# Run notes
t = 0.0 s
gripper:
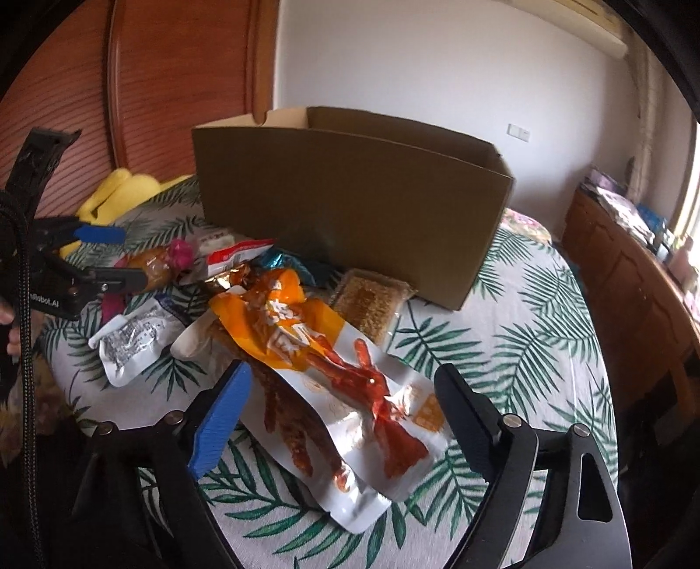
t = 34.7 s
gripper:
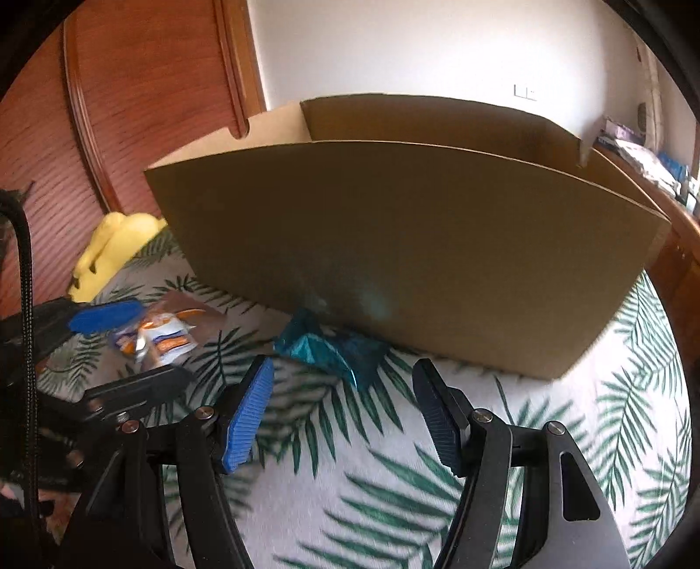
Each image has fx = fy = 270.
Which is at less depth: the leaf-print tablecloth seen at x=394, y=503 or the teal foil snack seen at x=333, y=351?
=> The leaf-print tablecloth.
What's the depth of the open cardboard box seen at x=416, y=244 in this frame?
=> 0.103 metres.
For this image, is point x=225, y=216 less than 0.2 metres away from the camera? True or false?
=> True.
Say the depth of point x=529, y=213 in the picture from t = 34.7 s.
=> 0.072 metres.
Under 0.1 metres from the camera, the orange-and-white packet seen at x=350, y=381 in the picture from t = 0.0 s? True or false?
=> False.
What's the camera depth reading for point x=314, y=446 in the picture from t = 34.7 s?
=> 0.125 metres.
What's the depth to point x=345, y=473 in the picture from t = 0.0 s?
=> 0.111 metres.
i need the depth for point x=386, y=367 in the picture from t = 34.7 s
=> 0.155 metres.
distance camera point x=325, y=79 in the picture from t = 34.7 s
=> 1.504 metres.
